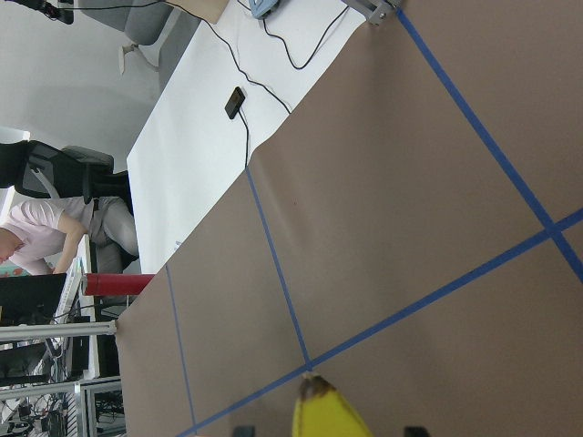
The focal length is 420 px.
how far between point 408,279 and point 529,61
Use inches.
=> Roughly 11.1 in
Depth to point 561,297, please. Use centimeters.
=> Roughly 40.6 cm
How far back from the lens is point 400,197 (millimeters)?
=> Roughly 560 mm
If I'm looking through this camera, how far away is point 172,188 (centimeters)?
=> Roughly 135.6 cm
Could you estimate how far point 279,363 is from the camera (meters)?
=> Roughly 0.715 m
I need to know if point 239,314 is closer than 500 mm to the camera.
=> No
